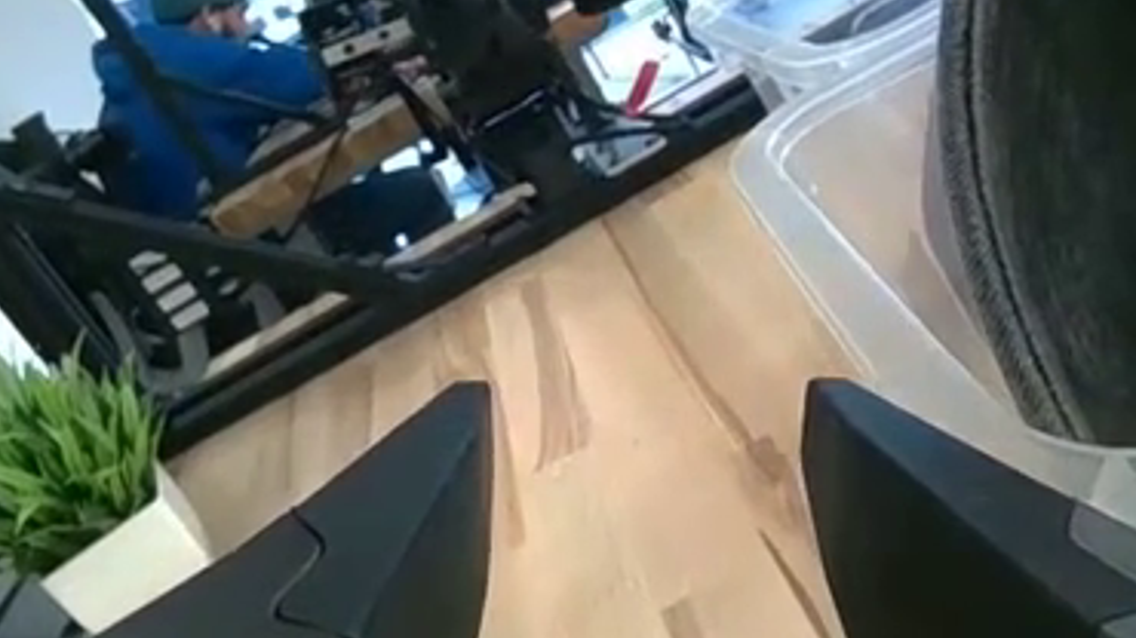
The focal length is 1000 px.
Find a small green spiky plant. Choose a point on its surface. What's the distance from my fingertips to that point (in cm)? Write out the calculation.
Where the fingertips would meet: pixel (670, 442), depth ≈ 10.9 cm
Small green spiky plant: pixel (35, 470), depth ≈ 46.7 cm
Forward = object depth − fingertip depth = 46.7 − 10.9 = 35.8 cm
Right of the fingertips ≈ -26.4 cm
Down from the fingertips ≈ 7.5 cm
Distance = √(forward² + right² + down²) = √(35.8² + (-26.4)² + 7.5²) = 45.1 cm
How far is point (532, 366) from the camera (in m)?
0.573
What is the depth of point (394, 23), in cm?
54.0
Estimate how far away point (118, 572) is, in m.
0.484
